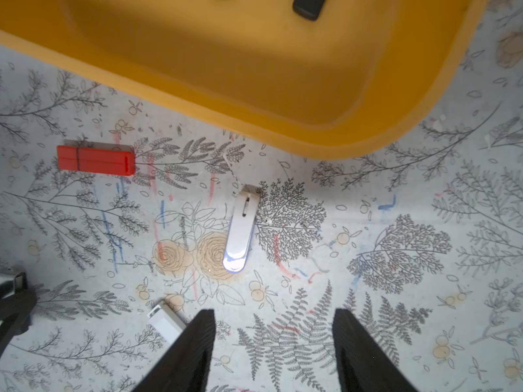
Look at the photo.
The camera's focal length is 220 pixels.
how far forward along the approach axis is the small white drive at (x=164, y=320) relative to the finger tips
Around 56 millimeters.

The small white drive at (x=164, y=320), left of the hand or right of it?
Left.

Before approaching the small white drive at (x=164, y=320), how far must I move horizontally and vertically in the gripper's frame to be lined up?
Left by 92 millimeters, down by 80 millimeters.

